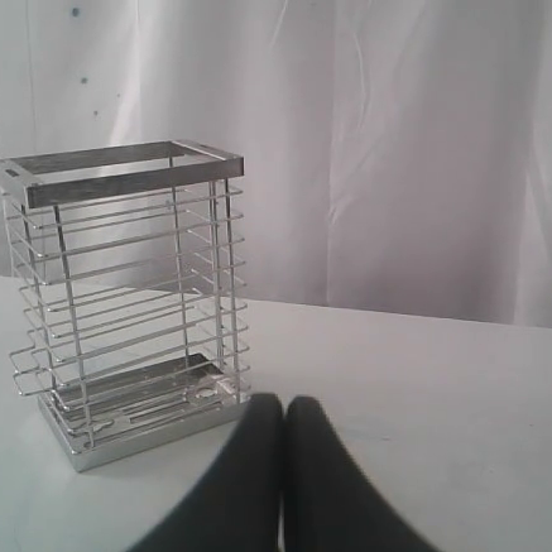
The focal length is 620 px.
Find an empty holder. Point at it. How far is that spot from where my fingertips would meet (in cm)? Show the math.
Where the fingertips would meet: pixel (281, 439), depth ≈ 12.0 cm
Empty holder: pixel (123, 305), depth ≈ 72.0 cm
Forward = object depth - fingertip depth = 72.0 - 12.0 = 60.0 cm
Right of the fingertips ≈ -18.5 cm
Down from the fingertips ≈ 0.4 cm
Distance = √(forward² + right² + down²) = √(60.0² + (-18.5)² + 0.4²) = 62.8 cm
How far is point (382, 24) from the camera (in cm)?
64.2
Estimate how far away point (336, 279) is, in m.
0.753
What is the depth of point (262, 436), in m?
0.096
